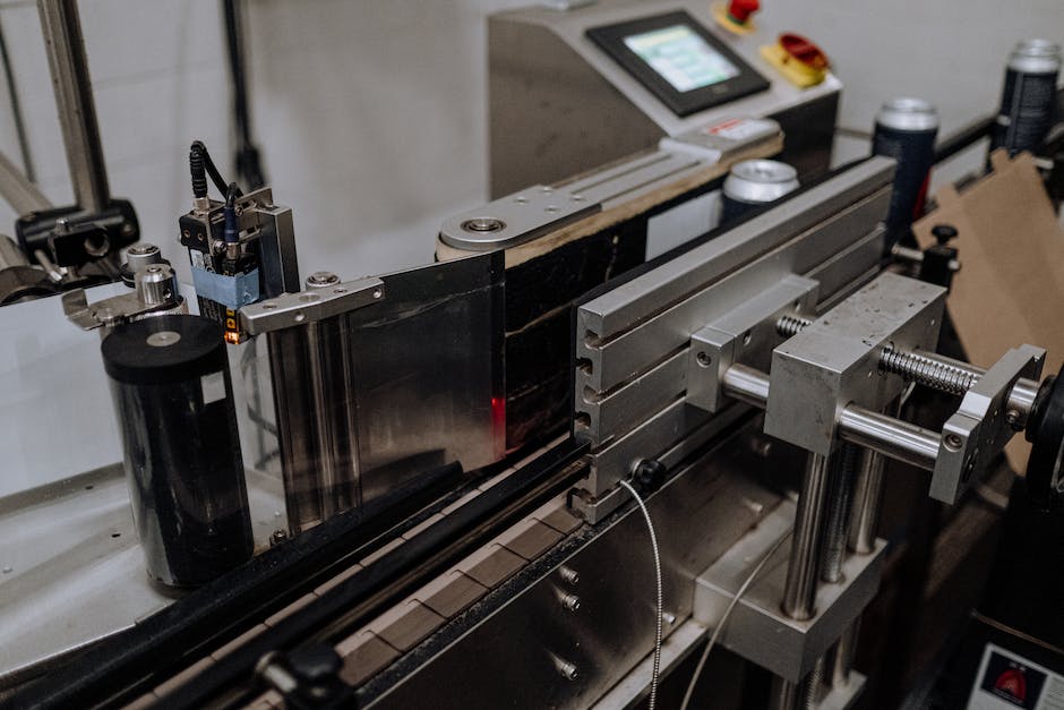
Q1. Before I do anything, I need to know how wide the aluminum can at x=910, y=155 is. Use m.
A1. 0.06 metres

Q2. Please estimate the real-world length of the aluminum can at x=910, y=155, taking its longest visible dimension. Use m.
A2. 0.14 metres

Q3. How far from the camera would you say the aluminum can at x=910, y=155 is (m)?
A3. 1.48 metres

